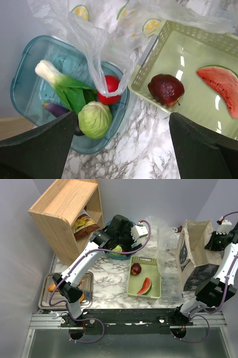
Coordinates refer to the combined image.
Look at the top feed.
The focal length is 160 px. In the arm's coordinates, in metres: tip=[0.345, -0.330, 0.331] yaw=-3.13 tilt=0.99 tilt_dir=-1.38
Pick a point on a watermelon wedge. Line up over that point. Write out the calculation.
Watermelon wedge: at (224, 88)
Going straight down, the gripper lands at: (157, 113)
Error right in the image ≈ 0.165 m
Error up in the image ≈ 0.058 m
Image right, in the arm's axes = (cos(yaw), sin(yaw)) = (cos(-3.13), sin(-3.13)) = (-1.000, -0.012)
Image up, in the arm's axes = (-sin(yaw), cos(yaw)) = (0.012, -1.000)
Move = error right × image right + error up × image up = 0.165 × (-1.000, -0.012) + 0.058 × (0.012, -1.000) = (-0.164, -0.060) m
Target = tip + move = (0.345, -0.330) + (-0.164, -0.060) = (0.181, -0.390) m
Distance to move = √((-0.164)² + (-0.060)²) = 0.175 m
Already lined up (within 0.02 m)? 0.175 ≥ 0.02, so no
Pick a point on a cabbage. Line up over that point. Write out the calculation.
Cabbage: at (95, 119)
Going straight down, the gripper lands at: (157, 113)
Error right in the image ≈ -0.144 m
Error up in the image ≈ -0.014 m
Image right, in the arm's axes = (cos(yaw), sin(yaw)) = (cos(-3.13), sin(-3.13)) = (-1.000, -0.012)
Image up, in the arm's axes = (-sin(yaw), cos(yaw)) = (0.012, -1.000)
Move = error right × image right + error up × image up = -0.144 × (-1.000, -0.012) + (-0.014) × (0.012, -1.000) = (0.144, 0.016) m
Target = tip + move = (0.345, -0.330) + (0.144, 0.016) = (0.489, -0.314) m
Distance to move = √(0.144² + 0.016²) = 0.145 m
Already lined up (within 0.02 m)? 0.145 ≥ 0.02, so no
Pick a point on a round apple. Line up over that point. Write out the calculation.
Round apple: at (165, 90)
Going straight down, the gripper lands at: (157, 113)
Error right in the image ≈ 0.028 m
Error up in the image ≈ 0.055 m
Image right, in the arm's axes = (cos(yaw), sin(yaw)) = (cos(-3.13), sin(-3.13)) = (-1.000, -0.012)
Image up, in the arm's axes = (-sin(yaw), cos(yaw)) = (0.012, -1.000)
Move = error right × image right + error up × image up = 0.028 × (-1.000, -0.012) + 0.055 × (0.012, -1.000) = (-0.027, -0.055) m
Target = tip + move = (0.345, -0.330) + (-0.027, -0.055) = (0.318, -0.385) m
Distance to move = √((-0.027)² + (-0.055)²) = 0.061 m
Already lined up (within 0.02 m)? 0.061 ≥ 0.02, so no
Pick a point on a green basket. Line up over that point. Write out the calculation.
Green basket: at (161, 40)
Going straight down, the gripper lands at: (157, 113)
Error right in the image ≈ 0.019 m
Error up in the image ≈ 0.188 m
Image right, in the arm's axes = (cos(yaw), sin(yaw)) = (cos(-3.13), sin(-3.13)) = (-1.000, -0.012)
Image up, in the arm's axes = (-sin(yaw), cos(yaw)) = (0.012, -1.000)
Move = error right × image right + error up × image up = 0.019 × (-1.000, -0.012) + 0.188 × (0.012, -1.000) = (-0.017, -0.188) m
Target = tip + move = (0.345, -0.330) + (-0.017, -0.188) = (0.328, -0.518) m
Distance to move = √((-0.017)² + (-0.188)²) = 0.189 m
Already lined up (within 0.02 m)? 0.189 ≥ 0.02, so no
